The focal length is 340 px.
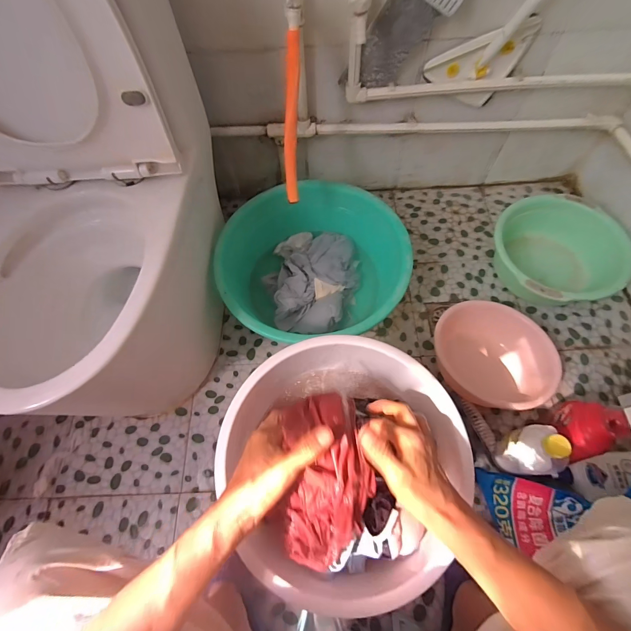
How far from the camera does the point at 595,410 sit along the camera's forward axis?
60.3 centimetres

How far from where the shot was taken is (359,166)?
3.352 ft

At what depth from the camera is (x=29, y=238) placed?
2.037 ft

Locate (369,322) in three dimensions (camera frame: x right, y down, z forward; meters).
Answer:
(0.111, 0.015, 0.692)

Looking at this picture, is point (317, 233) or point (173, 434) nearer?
point (173, 434)

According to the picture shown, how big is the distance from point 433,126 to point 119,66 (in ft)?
2.377

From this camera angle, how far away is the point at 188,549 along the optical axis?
30.3cm

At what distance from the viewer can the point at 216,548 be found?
0.308 metres

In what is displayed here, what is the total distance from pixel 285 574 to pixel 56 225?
717 millimetres

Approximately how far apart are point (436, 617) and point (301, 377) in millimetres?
515

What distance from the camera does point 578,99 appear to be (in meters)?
0.780

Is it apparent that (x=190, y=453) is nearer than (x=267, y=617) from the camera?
No

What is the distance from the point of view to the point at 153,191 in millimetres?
613

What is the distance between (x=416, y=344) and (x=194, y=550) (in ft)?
2.222

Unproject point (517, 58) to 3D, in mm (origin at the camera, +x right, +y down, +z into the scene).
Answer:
(434, -553, 722)

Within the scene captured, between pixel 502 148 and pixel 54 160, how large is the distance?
41.24 inches

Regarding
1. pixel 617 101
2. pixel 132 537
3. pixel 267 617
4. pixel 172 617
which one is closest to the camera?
pixel 172 617

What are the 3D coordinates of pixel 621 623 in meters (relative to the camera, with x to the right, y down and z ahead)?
(0.254, 0.256, 0.278)

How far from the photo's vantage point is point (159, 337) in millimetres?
847

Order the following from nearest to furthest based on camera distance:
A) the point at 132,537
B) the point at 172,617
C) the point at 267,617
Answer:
the point at 172,617, the point at 267,617, the point at 132,537

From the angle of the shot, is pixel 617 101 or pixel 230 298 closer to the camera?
pixel 230 298

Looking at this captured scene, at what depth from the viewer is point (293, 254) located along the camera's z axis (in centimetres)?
93.0

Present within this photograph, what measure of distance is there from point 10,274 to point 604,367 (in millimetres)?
1259
